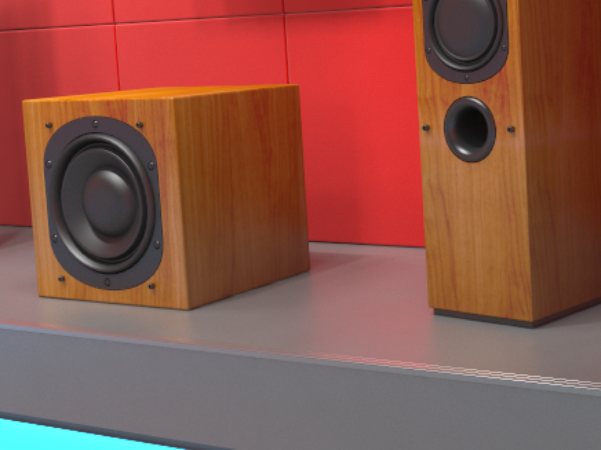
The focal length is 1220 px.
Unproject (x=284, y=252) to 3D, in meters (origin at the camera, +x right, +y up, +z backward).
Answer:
(-0.03, -0.05, -2.31)

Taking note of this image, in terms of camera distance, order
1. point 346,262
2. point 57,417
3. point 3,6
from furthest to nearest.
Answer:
point 3,6 > point 346,262 > point 57,417

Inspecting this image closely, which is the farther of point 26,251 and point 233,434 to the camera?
point 26,251

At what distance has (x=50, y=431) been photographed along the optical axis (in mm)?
2343

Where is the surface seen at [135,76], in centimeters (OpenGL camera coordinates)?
(-38, 35, -293)

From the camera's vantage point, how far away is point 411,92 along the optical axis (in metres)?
2.48

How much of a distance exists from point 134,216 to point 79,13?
1004mm

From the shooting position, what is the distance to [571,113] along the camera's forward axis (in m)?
1.83

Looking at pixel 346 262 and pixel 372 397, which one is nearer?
pixel 372 397

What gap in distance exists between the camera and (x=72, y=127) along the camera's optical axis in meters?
2.19

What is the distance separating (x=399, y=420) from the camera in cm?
166

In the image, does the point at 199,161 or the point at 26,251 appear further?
the point at 26,251

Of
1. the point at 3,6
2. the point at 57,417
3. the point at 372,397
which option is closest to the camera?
the point at 372,397

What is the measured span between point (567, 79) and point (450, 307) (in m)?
0.40

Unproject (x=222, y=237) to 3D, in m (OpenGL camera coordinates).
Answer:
(-0.13, -0.02, -2.16)

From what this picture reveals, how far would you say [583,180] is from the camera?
1.86 metres

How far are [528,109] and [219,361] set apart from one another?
1.92 feet

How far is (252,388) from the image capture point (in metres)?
1.80

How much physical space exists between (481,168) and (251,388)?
0.47 meters

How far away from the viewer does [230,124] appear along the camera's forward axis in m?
2.17

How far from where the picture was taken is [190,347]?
1861 mm

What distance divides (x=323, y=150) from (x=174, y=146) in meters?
0.63

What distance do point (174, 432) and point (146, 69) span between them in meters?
1.21
